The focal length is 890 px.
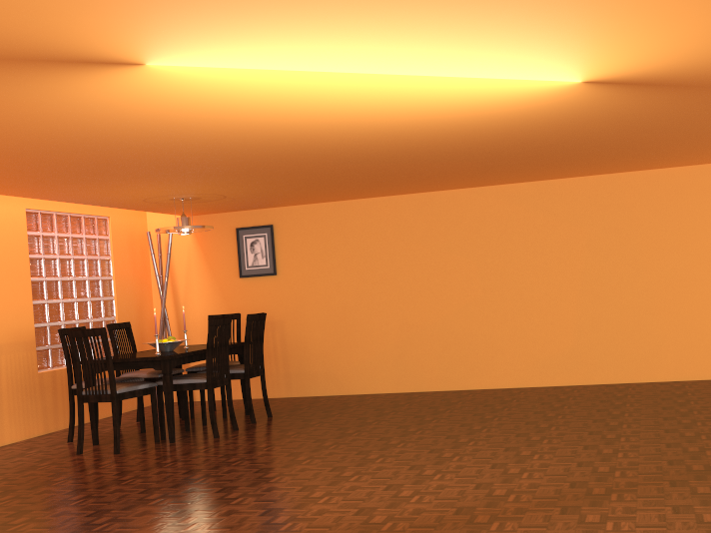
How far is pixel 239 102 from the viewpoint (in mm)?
3666

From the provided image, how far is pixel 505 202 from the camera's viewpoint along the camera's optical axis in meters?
7.39

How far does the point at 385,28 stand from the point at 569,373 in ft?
16.5

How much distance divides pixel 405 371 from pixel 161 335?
7.30ft

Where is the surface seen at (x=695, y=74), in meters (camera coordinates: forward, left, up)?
(3.64, -1.42, 0.81)

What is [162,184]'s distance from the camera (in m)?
6.00

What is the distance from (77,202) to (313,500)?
365 cm

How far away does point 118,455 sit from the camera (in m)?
5.58

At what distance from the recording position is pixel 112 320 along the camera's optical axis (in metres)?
7.83

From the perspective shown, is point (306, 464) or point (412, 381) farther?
point (412, 381)

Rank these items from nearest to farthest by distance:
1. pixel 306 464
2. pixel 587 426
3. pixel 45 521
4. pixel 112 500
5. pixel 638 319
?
1. pixel 45 521
2. pixel 112 500
3. pixel 306 464
4. pixel 587 426
5. pixel 638 319

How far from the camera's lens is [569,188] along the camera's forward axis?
722cm

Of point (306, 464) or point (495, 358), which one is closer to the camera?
point (306, 464)

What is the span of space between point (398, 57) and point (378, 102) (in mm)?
726

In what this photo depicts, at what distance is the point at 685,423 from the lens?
16.5ft

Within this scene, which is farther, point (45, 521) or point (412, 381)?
point (412, 381)

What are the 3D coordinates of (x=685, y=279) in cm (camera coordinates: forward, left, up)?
(692, -264, -11)

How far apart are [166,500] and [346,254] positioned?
3.93 m

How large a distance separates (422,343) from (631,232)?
1.99 m

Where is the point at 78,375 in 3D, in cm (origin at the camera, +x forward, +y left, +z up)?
(578, 177, -70)

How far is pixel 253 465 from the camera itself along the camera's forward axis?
16.0 ft

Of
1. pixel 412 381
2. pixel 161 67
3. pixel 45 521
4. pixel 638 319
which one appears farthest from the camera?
pixel 412 381

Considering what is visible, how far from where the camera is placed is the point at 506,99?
392 cm
